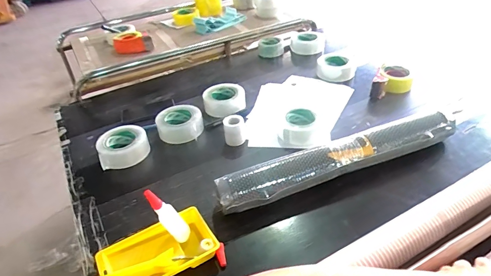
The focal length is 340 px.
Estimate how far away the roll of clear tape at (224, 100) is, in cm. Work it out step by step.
Opposite edges: (202, 100), (245, 100)
True size ≈ 13.3 cm
Size in the image = 245 - 202 = 43 px
Distance = focal length · true size / size in the image = 340 · 13.3 / 43 = 105.2 cm
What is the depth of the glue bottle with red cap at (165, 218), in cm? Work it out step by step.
Opposite edges: (145, 189), (187, 239)
True size ≈ 12.3 cm
Size in the image = √((187 - 145)² + (239 - 189)²) = 65 px
Distance = focal length · true size / size in the image = 340 · 12.3 / 65 = 64.3 cm
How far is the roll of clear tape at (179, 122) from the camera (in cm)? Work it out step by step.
Opposite edges: (155, 123), (203, 123)
True size ≈ 13.8 cm
Size in the image = 203 - 155 = 48 px
Distance = focal length · true size / size in the image = 340 · 13.8 / 48 = 97.8 cm
